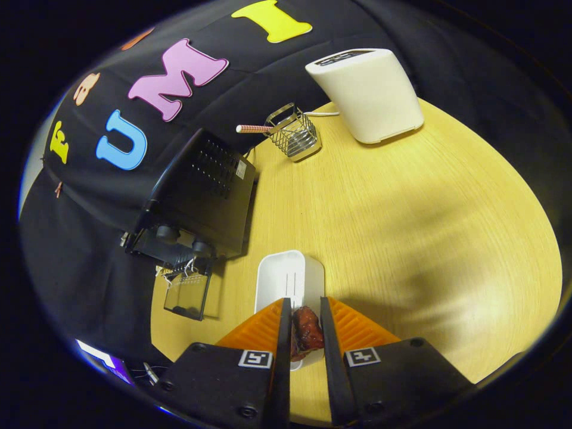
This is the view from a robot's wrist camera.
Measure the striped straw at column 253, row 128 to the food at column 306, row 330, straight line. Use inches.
13.6 inches
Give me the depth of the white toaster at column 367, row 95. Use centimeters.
19.2 centimeters
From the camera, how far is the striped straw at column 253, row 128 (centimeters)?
31.7 centimeters
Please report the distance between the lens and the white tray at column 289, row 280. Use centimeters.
22.8 centimeters
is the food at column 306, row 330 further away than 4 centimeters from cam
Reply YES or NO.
YES
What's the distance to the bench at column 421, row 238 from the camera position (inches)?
6.6 inches
